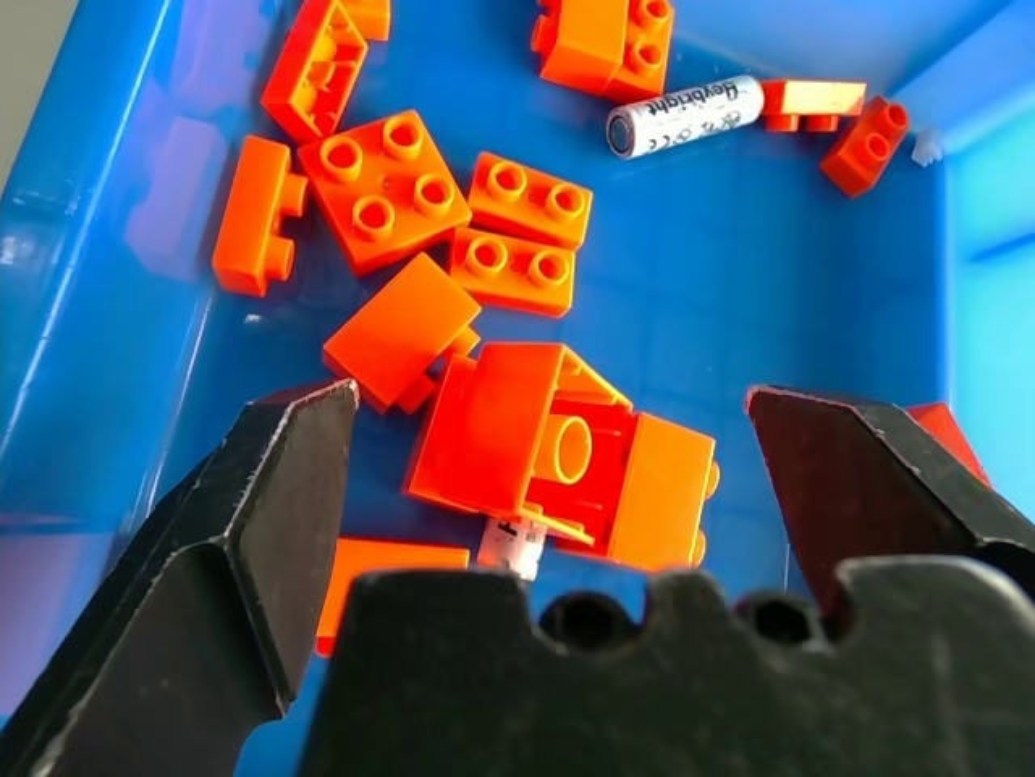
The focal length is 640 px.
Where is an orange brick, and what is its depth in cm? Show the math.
Location: (390, 198)
Endpoints: (325, 215), (443, 161)
Apparent span = √((443 - 325)² + (215 - 161)²) = 130 px
True span ≈ 3.0 cm
Depth = focal length × true span / apparent span = 640 × 3.0 / 130 = 14.8 cm
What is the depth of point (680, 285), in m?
0.17
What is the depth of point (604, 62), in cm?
16.4
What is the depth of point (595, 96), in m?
0.18
